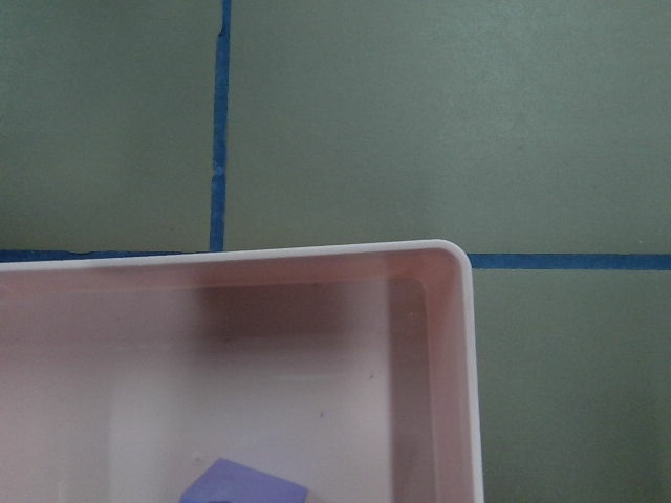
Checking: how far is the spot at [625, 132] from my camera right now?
The camera is 319 millimetres from the spot at [625, 132].
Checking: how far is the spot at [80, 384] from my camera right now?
The camera is 329 millimetres from the spot at [80, 384].
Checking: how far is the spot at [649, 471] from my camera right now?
The camera is 295 millimetres from the spot at [649, 471].
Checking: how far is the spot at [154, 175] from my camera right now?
The camera is 346 millimetres from the spot at [154, 175].
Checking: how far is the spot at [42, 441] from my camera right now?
The camera is 327 millimetres from the spot at [42, 441].
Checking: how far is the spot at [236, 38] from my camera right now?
The camera is 352 millimetres from the spot at [236, 38].
